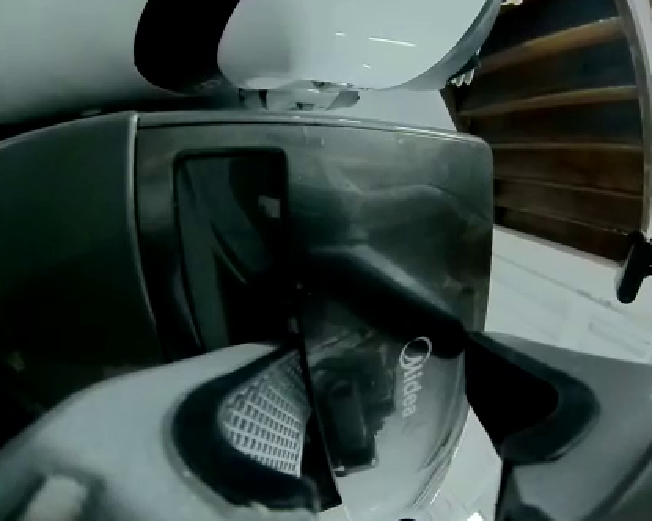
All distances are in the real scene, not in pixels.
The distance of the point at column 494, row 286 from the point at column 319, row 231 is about 2.535 m.
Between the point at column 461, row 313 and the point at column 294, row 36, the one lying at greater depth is the point at column 294, row 36.
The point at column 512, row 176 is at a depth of 1.229 m.
